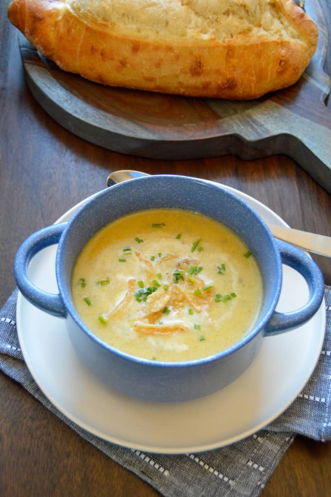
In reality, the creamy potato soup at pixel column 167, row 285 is 5 in wide.
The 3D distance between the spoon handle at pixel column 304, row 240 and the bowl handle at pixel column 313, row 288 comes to 4 in.
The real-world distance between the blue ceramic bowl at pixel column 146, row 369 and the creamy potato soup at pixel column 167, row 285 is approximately 3 in.
